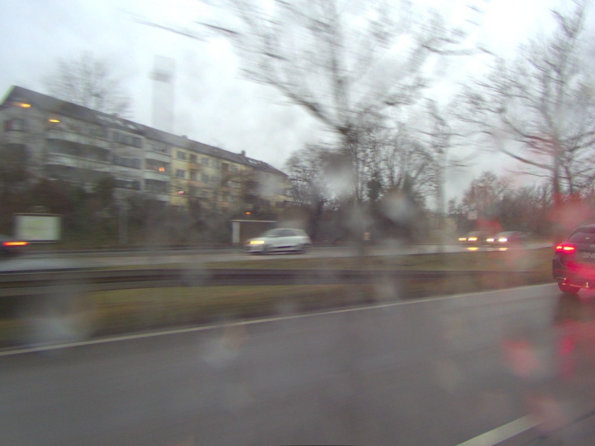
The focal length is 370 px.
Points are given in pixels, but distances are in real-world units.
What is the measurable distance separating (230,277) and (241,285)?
1.48m

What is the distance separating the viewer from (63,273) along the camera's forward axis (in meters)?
5.66

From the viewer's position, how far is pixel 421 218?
161 feet

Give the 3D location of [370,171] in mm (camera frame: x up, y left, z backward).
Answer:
(5946, -8786, -43653)

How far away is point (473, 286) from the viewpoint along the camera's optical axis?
8.49m

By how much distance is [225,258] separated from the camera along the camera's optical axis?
1289cm

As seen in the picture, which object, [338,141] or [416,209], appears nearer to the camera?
[338,141]

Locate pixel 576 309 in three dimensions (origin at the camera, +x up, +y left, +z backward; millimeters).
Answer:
(-1553, -5219, -6525)

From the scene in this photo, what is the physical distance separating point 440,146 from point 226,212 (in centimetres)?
2419

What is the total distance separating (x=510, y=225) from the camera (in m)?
57.5

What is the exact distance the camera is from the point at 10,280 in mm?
5375

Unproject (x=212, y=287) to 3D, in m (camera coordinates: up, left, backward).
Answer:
(-1.42, 1.93, -8.52)

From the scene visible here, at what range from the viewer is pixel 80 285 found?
582 cm

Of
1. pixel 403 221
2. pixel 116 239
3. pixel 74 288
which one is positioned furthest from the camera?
pixel 403 221

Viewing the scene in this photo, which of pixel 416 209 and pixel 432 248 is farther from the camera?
pixel 416 209

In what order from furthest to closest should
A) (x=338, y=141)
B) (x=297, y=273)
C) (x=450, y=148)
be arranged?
(x=450, y=148) → (x=338, y=141) → (x=297, y=273)

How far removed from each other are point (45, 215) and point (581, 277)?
32.6 meters

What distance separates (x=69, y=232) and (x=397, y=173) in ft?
116

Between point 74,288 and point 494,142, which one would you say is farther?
point 494,142

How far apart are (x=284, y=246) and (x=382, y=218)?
24.6m

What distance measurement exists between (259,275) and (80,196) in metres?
29.3

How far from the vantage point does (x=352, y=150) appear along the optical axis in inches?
474

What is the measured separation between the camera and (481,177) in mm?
52972
